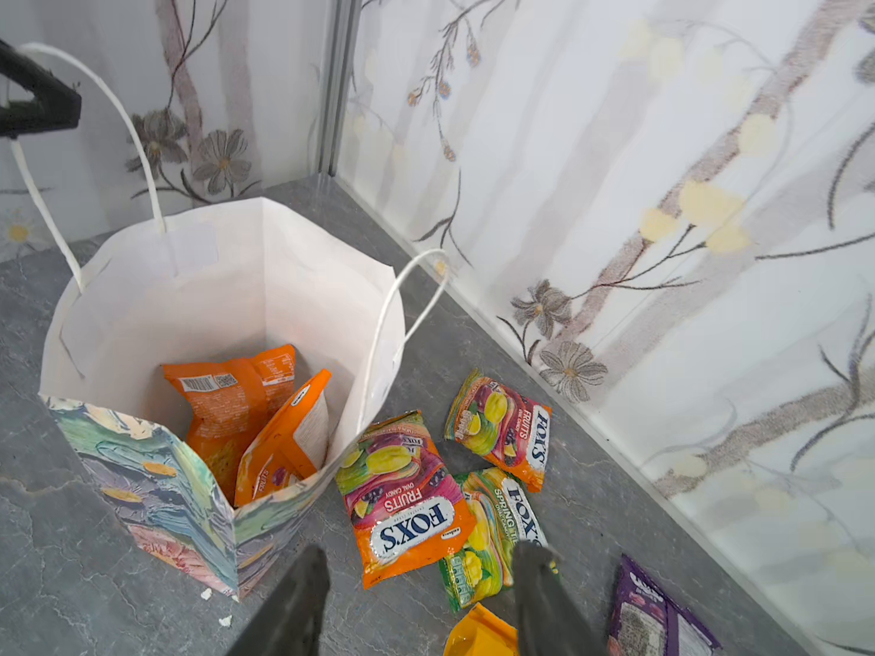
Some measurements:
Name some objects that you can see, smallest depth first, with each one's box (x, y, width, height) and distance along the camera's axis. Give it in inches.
- orange snack packet: [163, 345, 132, 155]; 13.4 in
- orange snack packet: [234, 369, 98, 138]; 13.5 in
- orange snack packet: [336, 411, 141, 177]; 17.0 in
- green candy bag: [439, 467, 107, 144]; 19.3 in
- orange snack packet: [444, 369, 108, 124]; 21.1 in

